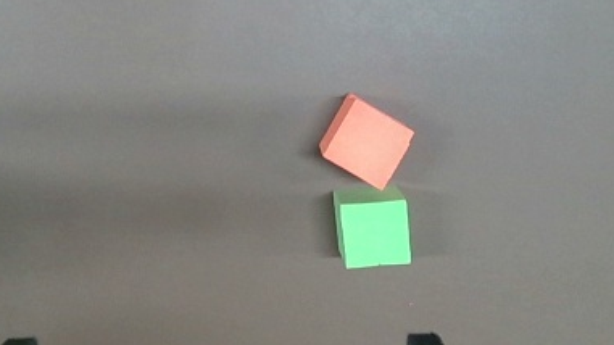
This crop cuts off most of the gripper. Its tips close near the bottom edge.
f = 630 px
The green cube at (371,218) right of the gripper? Yep
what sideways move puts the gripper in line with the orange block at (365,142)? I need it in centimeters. 10.0 cm to the right
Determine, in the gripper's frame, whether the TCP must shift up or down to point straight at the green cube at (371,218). Down
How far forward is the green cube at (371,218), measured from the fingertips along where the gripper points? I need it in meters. 0.379 m
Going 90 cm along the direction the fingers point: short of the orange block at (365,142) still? Nope
